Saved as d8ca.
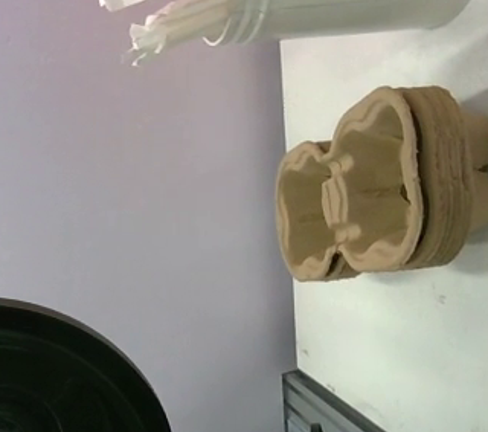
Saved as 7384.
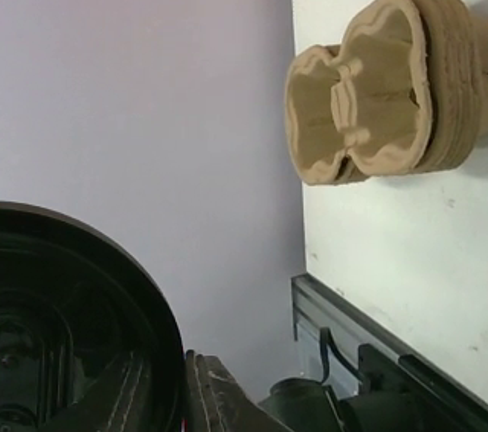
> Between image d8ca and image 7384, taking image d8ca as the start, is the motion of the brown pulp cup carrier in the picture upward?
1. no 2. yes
2
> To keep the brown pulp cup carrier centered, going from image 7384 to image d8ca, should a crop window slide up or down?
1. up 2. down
2
